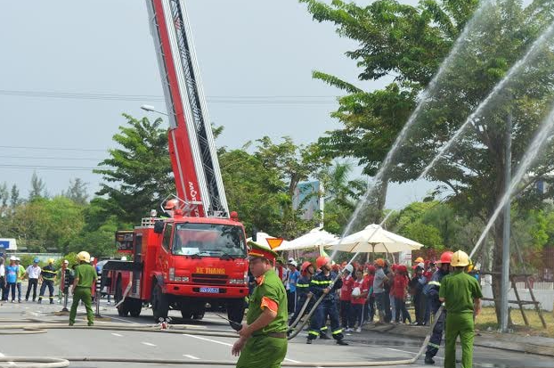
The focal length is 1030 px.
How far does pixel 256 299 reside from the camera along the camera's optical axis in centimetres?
934

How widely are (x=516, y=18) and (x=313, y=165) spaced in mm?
22737

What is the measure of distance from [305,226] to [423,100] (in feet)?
62.8

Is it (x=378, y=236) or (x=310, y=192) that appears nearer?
(x=378, y=236)

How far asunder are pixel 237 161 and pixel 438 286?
34.6 m

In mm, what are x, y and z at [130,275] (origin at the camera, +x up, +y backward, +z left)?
(-2594, -29376, 4140)

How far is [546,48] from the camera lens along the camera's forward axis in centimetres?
2423

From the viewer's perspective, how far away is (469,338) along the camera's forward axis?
47.6ft

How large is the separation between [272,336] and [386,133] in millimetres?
18338

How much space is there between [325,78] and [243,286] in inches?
275

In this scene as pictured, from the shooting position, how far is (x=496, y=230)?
2719cm

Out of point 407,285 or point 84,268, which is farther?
point 407,285

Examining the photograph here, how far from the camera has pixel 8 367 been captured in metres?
14.4

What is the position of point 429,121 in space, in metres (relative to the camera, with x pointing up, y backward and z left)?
(1.52, -24.93, -3.73)

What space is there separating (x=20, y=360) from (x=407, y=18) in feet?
50.6

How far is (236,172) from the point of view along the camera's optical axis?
169 feet

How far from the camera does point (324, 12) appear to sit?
27.5 meters

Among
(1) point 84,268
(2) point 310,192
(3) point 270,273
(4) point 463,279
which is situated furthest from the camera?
(2) point 310,192

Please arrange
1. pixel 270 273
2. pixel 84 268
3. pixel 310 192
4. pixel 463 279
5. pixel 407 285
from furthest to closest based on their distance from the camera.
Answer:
pixel 310 192
pixel 407 285
pixel 84 268
pixel 463 279
pixel 270 273

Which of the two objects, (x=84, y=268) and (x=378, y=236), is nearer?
(x=84, y=268)

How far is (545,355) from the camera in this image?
836 inches

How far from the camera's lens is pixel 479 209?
28.6 m

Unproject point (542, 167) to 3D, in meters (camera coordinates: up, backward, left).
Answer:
(0.41, -26.15, -6.84)
